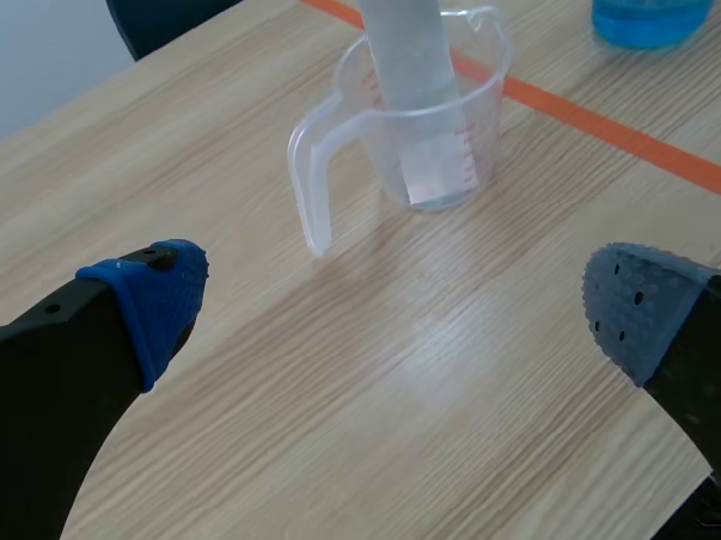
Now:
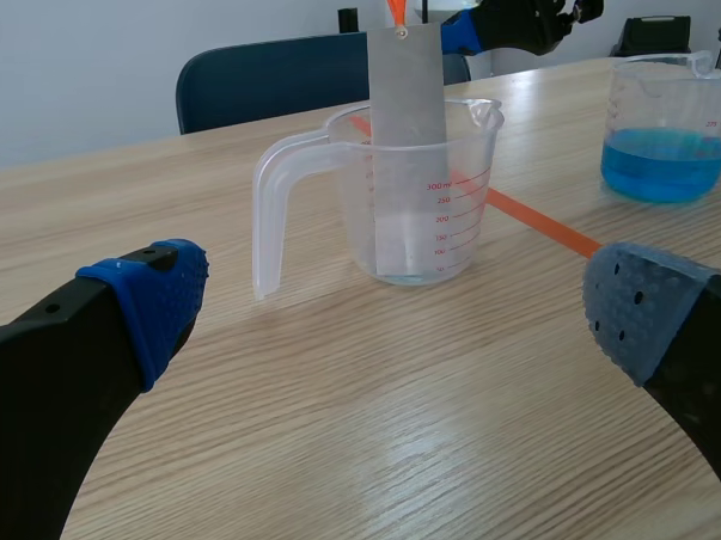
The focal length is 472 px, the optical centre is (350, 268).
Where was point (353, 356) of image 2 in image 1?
[416, 290]
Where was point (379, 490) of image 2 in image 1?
[475, 400]
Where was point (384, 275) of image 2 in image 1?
[417, 204]
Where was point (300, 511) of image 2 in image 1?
[424, 430]
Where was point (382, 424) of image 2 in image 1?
[460, 347]
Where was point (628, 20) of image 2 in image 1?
out of view
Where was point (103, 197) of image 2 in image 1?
[104, 168]
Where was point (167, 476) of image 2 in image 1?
[314, 428]
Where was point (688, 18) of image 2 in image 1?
out of view
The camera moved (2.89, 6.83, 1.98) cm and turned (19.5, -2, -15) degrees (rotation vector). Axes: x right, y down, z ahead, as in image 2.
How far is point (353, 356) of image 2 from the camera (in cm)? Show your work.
In image 1: (416, 290)
Lens distortion: small
With the camera's turn undone = (416, 290) rotated by (-19.5, 2, 15) degrees = (408, 480)
Disparity in y = 480 − 356 = 124 px
Pixels from centre = 480 − 268 = 212 px
Depth = (focal length × move down − pixels from centre × move ahead) / disparity = (472 × 6.83 − 212 × 1.98) / 124 = (3223.76 − 419.76) / 124 = 2804 / 124 = 22.6 cm
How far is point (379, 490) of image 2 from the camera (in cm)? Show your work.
In image 1: (475, 400)
Lens distortion: small
With the camera's turn undone = (475, 400) rotated by (-19.5, 2, 15) degrees = (448, 640)
Disparity in y = 640 − 490 = 150 px
Pixels from centre = 640 − 268 = 372 px
Depth = (focal length × move down − pixels from centre × move ahead) / disparity = (472 × 6.83 − 372 × 1.98) / 150 = (3223.76 − 736.56) / 150 = 2487.2 / 150 = 16.6 cm
